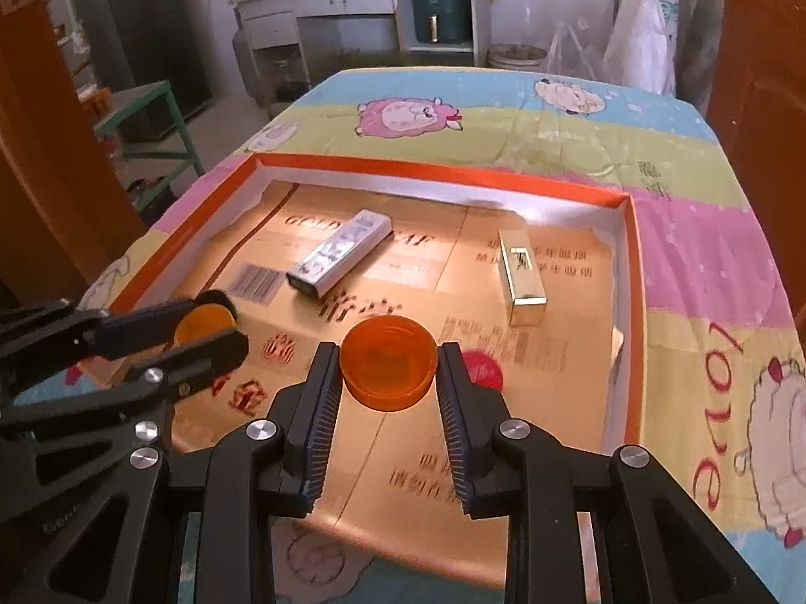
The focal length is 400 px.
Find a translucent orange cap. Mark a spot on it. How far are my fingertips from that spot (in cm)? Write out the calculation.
Where the fingertips would meet: at (395, 360), depth ~ 12.9 cm
Translucent orange cap: at (386, 357), depth ~ 11.9 cm
Ahead = object depth - fingertip depth = 11.9 - 12.9 = -1.0 cm
Right of the fingertips ~ -0.3 cm
Down from the fingertips ~ -0.4 cm
Straight-line distance = sqrt(ahead**2 + right**2 + down**2) = sqrt((-1.0)**2 + (-0.3)**2 + (-0.4)**2) = 1.1 cm
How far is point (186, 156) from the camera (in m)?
1.536
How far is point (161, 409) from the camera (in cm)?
10.2
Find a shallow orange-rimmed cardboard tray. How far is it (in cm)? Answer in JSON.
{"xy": [386, 500], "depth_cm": 14.7}
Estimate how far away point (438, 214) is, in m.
0.274
